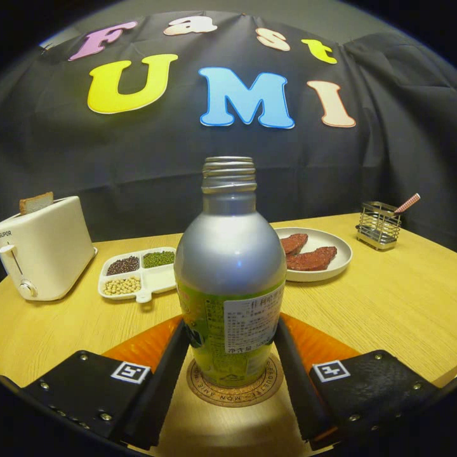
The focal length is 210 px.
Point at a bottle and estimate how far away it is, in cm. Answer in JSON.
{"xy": [230, 256], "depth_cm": 8.8}
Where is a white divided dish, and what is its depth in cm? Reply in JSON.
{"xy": [157, 278], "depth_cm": 31.9}
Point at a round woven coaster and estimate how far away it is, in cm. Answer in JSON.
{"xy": [216, 392], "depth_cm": 12.1}
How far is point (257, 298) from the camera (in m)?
0.092
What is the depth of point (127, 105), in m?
0.426
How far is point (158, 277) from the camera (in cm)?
32.2
